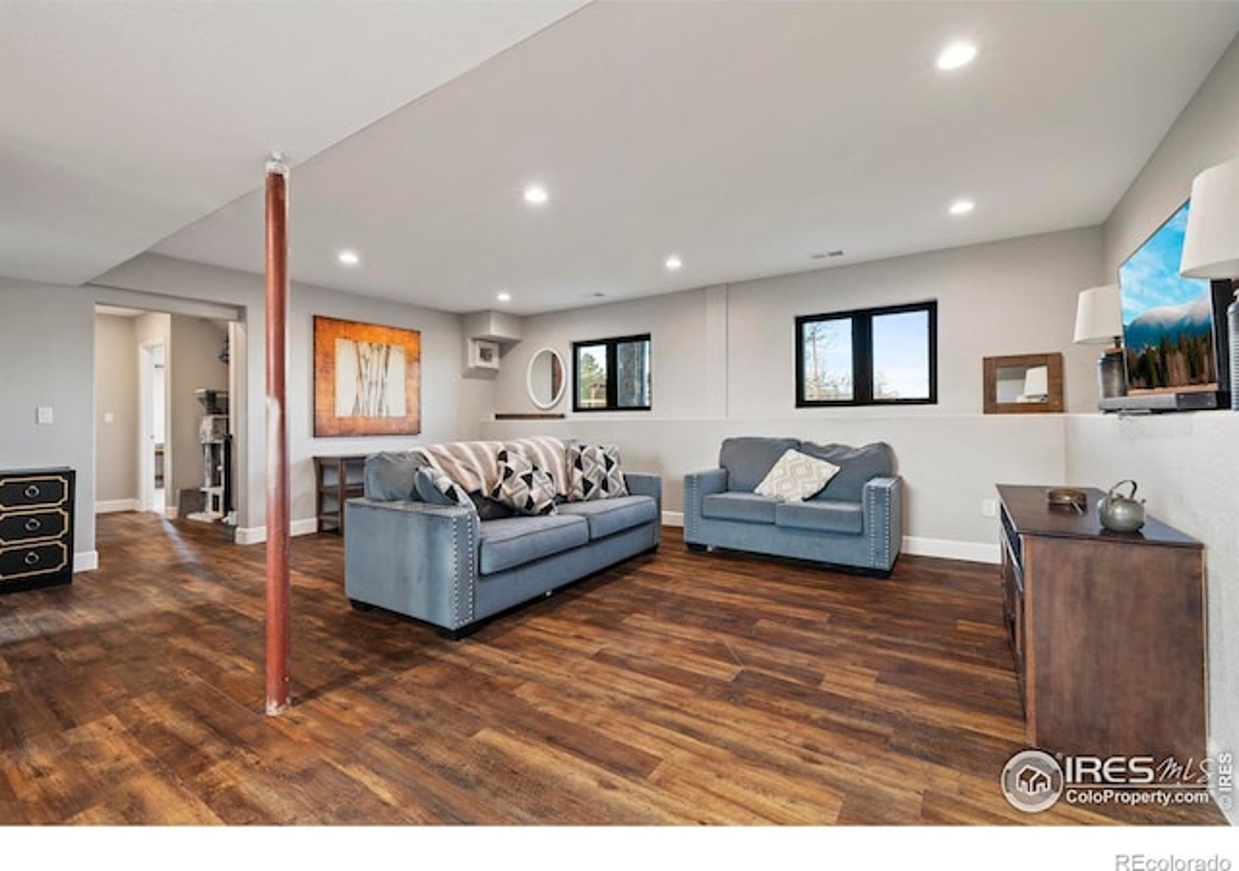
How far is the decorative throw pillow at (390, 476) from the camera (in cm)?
327.9
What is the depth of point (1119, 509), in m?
1.86
